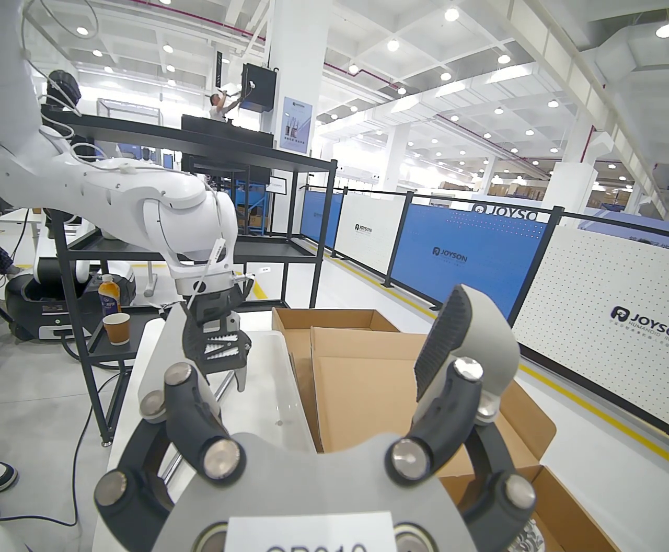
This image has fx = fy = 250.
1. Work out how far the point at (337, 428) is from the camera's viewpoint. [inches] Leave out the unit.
12.3
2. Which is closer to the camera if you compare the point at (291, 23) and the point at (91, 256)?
point at (91, 256)
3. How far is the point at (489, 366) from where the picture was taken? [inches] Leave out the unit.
3.0
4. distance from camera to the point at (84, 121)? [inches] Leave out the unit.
20.9
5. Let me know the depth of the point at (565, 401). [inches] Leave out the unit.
50.2
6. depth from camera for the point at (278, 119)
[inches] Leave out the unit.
88.8
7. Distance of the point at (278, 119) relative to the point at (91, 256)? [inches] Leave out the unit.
81.4
